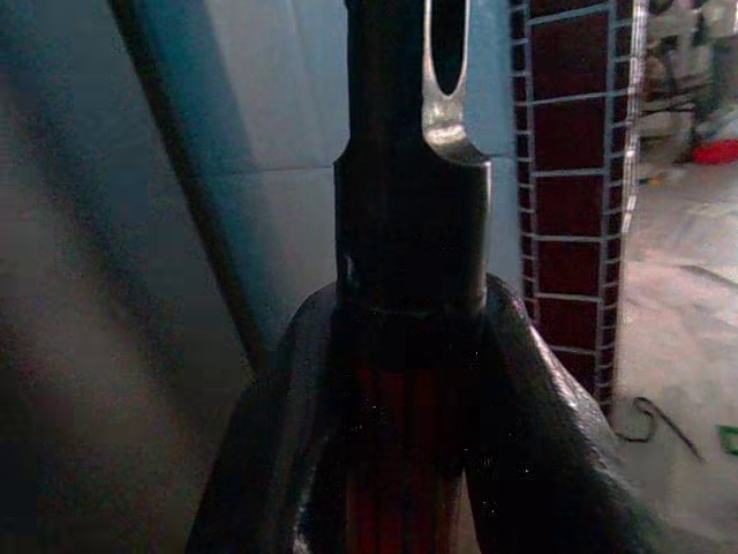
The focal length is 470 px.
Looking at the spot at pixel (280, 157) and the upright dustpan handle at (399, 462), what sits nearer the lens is the upright dustpan handle at (399, 462).
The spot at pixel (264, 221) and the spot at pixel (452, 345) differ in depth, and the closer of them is the spot at pixel (452, 345).
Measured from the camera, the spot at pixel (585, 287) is 362 millimeters away.
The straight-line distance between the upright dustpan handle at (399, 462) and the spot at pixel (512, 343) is 27 millimeters.
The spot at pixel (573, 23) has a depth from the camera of 288 millimeters.
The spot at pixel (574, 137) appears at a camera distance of 318 millimeters.
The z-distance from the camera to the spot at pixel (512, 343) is 68 millimeters.
